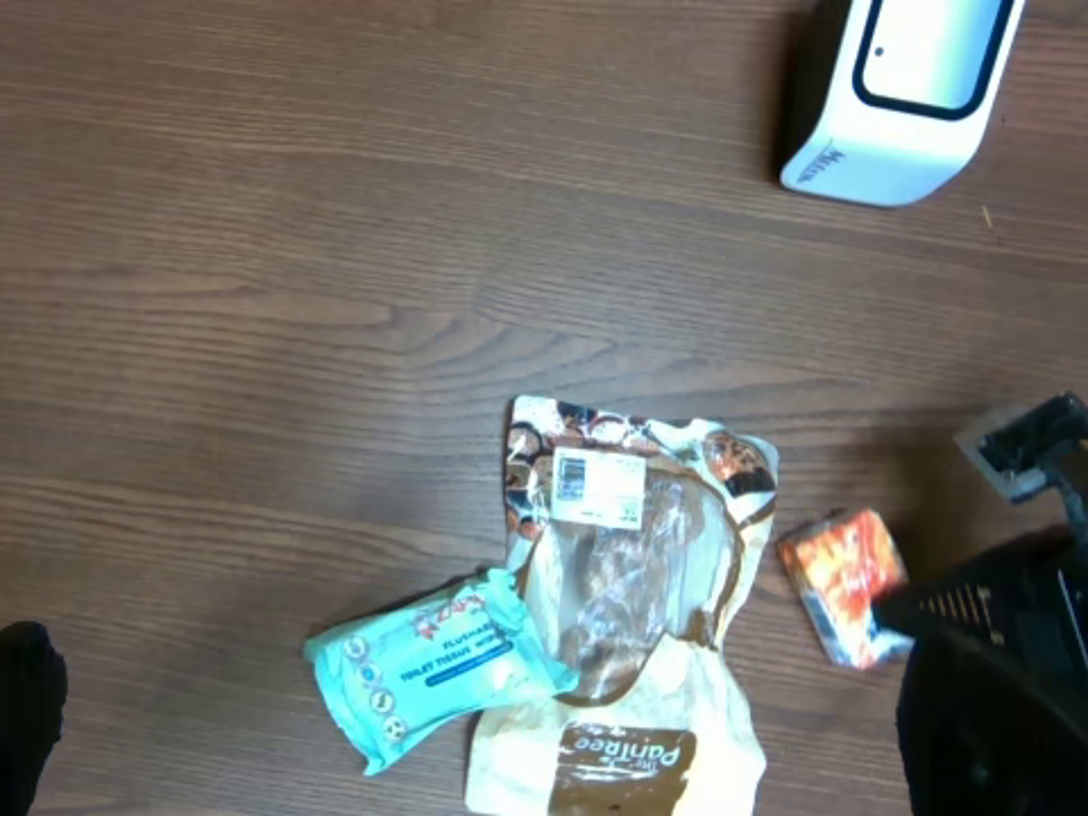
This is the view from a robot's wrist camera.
- Based on the photo, is the white barcode label narrow enough to grip with fingers that open to 0.96 inches?
- no
- Which way across the photo must the white boxy barcode scanner be dragged so that it reaches the white barcode label? Answer right or left.
- left
- Moving the white boxy barcode scanner toward the white barcode label: up or down, as seen in the picture?
- down
